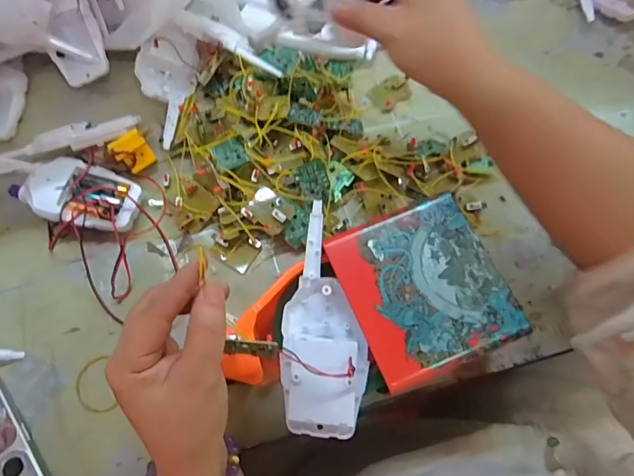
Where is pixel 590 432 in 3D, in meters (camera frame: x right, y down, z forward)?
(0.243, 0.174, 0.398)

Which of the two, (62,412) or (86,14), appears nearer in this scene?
(62,412)

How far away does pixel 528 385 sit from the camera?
49.9 centimetres

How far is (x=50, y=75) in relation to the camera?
0.475m

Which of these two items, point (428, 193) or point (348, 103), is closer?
point (428, 193)

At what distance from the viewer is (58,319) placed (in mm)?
391

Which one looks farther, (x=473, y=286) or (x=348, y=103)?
(x=348, y=103)

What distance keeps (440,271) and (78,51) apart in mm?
429

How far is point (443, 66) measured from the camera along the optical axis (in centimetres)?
29.3

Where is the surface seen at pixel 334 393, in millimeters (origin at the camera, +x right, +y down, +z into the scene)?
(11, 109, 297)

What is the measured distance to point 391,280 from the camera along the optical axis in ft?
1.013

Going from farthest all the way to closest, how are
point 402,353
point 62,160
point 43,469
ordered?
point 62,160, point 43,469, point 402,353

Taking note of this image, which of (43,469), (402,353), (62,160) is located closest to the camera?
(402,353)

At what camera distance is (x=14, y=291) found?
15.76 inches

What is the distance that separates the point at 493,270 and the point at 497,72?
5.25 inches

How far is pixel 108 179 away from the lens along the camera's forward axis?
411 mm

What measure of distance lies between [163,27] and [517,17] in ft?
1.315

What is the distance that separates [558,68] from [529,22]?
0.067 meters

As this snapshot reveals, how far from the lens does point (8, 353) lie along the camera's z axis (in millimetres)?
372

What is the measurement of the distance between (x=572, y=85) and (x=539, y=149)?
25.1 centimetres

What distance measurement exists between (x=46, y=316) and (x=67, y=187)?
0.127 metres

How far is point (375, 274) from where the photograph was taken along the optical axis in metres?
0.311

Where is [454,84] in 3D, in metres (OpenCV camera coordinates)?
(0.093, -0.105, 0.297)
